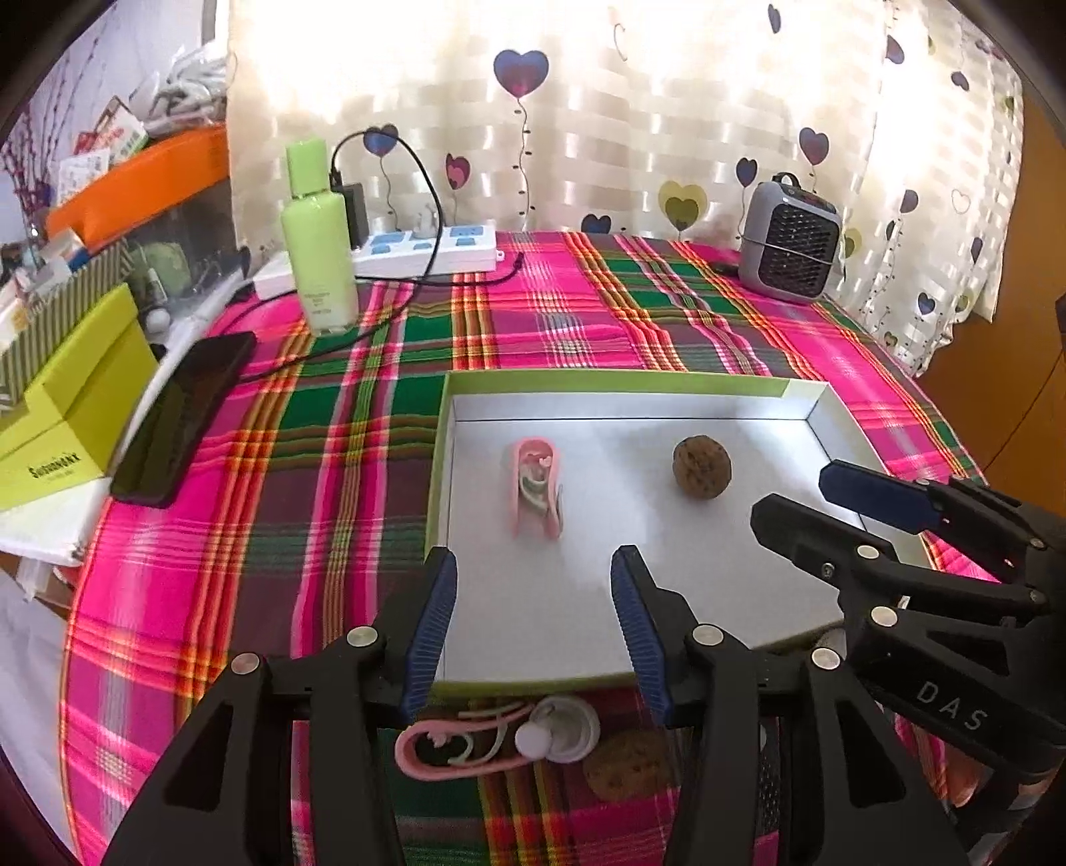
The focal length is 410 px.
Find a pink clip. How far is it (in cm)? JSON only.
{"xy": [534, 491], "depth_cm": 18.0}
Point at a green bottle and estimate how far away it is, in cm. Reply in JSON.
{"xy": [312, 220], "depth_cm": 21.5}
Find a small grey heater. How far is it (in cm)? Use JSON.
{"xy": [790, 238], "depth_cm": 32.3}
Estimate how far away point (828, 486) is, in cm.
14.3
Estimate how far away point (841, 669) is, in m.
0.056
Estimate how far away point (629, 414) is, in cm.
22.8
